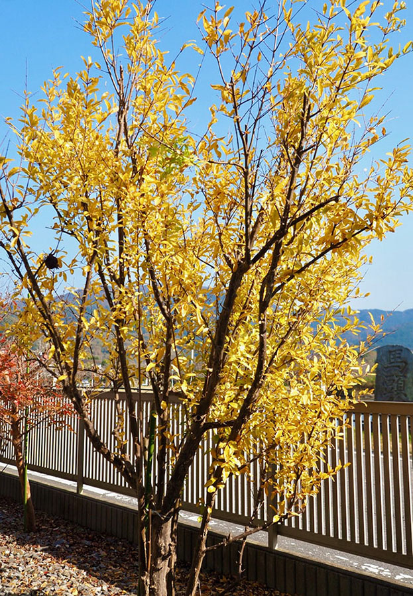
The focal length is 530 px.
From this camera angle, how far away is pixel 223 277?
2391 millimetres

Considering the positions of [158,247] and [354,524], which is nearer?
[158,247]

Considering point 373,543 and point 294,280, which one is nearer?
point 294,280

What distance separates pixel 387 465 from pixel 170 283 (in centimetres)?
183

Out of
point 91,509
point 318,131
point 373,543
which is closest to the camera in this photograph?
point 318,131

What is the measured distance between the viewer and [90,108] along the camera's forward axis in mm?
2311

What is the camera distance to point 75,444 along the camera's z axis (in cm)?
563

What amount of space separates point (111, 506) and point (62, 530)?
2.01 feet

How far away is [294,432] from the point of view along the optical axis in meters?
2.27

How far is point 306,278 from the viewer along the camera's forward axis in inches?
90.1

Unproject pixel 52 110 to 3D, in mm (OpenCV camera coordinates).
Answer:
(-749, -908, 2582)

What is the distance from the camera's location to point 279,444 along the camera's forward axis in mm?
2344

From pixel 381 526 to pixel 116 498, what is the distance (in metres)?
3.05

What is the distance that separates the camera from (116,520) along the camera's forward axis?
15.2 ft

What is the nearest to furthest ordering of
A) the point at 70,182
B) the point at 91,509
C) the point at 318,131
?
1. the point at 318,131
2. the point at 70,182
3. the point at 91,509

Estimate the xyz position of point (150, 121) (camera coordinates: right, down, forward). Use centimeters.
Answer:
(-24, -77, 233)

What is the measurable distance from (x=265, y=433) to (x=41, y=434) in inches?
182

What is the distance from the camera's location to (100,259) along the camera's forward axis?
2285 millimetres

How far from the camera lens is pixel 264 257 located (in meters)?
2.27

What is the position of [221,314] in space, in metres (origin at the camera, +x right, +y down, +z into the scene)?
(0.06, 0.06, 1.95)

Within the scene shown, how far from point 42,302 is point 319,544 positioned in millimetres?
2287

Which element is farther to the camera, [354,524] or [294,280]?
[354,524]

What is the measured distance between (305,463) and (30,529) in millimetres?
3705
